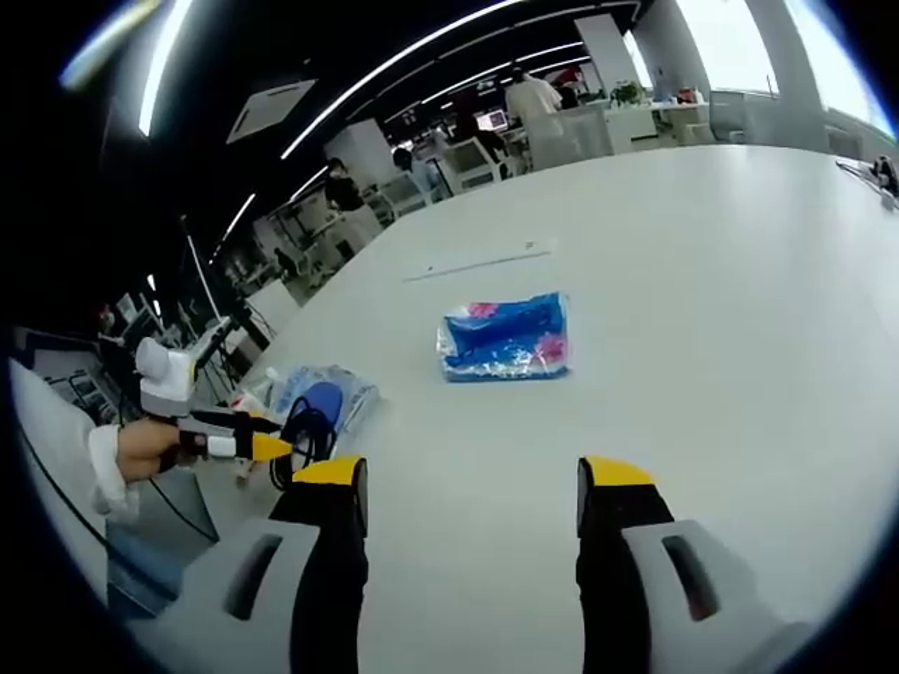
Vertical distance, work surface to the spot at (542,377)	0.00m.
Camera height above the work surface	0.20m.
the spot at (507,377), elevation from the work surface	0.00m.
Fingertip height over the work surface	0.08m.
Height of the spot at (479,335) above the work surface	0.02m.
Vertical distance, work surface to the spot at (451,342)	0.02m.
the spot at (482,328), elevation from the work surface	0.03m.
